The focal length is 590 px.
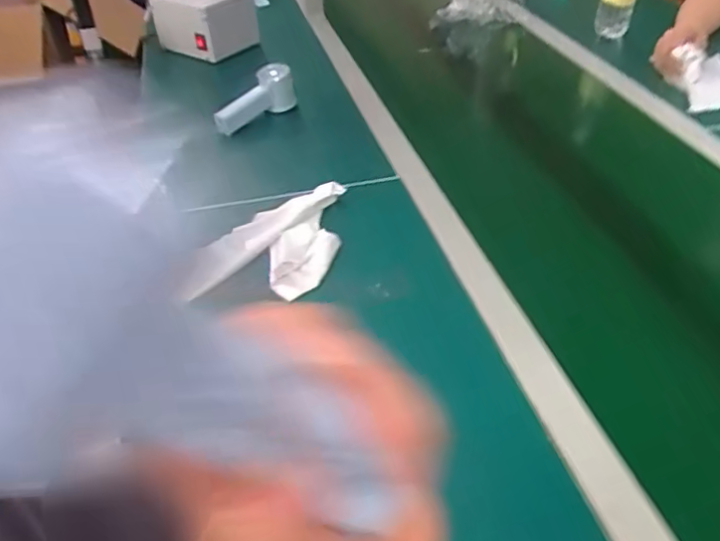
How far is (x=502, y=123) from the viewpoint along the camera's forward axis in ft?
5.058

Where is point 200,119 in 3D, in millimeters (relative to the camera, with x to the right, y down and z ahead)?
(-244, -230, 905)

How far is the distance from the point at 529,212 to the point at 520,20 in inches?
22.59

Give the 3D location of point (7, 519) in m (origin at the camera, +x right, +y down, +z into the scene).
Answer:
(-0.139, 0.098, 0.234)

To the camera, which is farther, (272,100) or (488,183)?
(488,183)

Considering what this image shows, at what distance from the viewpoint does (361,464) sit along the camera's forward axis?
0.553 feet

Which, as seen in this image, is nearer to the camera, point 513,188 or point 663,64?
point 663,64

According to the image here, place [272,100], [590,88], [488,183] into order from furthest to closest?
[488,183] > [590,88] > [272,100]

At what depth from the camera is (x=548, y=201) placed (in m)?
1.640

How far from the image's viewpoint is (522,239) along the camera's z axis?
174.2cm

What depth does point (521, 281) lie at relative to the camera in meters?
1.833

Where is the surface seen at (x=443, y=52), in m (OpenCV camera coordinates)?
(0.188, -0.495, 1.345)

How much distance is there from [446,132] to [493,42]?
11.09 inches

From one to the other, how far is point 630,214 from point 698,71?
0.565 metres

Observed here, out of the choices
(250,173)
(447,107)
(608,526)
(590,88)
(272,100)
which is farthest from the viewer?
(447,107)

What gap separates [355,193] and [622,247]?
1.088 meters

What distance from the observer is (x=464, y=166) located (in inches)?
65.21

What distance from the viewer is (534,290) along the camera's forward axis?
5.969ft

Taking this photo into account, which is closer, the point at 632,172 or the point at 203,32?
the point at 203,32

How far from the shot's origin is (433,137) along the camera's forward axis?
5.209 feet

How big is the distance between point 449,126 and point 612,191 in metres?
0.452

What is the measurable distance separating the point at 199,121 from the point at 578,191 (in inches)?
42.33

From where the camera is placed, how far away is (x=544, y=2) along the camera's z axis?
1.408 meters
